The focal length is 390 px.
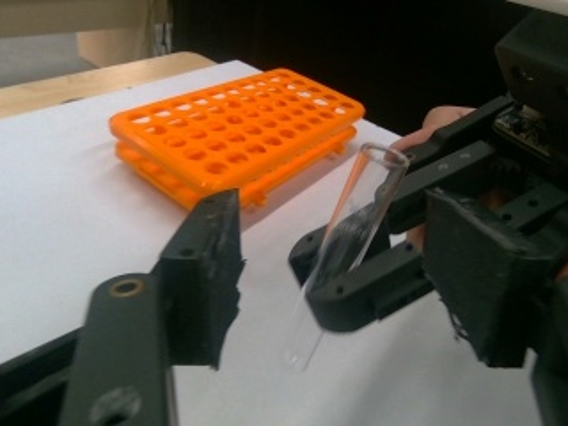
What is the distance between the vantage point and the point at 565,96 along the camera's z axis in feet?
0.371

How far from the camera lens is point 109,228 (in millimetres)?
288

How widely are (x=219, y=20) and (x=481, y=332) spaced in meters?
1.503

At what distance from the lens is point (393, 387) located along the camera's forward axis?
231 mm

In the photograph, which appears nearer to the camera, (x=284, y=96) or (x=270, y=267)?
(x=270, y=267)

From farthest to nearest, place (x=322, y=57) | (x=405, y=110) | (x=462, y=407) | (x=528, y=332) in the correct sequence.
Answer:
(x=322, y=57) > (x=405, y=110) > (x=462, y=407) > (x=528, y=332)

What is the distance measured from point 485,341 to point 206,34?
4.968 feet

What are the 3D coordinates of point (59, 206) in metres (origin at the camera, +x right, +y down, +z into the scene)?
(-0.170, -0.005, 0.295)

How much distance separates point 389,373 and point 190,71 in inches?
17.98

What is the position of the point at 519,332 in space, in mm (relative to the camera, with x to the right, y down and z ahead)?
(45, 23, 72)

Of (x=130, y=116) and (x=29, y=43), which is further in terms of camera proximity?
(x=29, y=43)

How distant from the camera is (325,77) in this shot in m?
1.211

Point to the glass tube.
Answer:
(345, 240)

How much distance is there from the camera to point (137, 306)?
66mm

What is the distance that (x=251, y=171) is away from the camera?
29.8 cm

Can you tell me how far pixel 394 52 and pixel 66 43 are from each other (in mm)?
1957

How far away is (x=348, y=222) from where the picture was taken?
0.394ft

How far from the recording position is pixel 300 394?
0.716ft
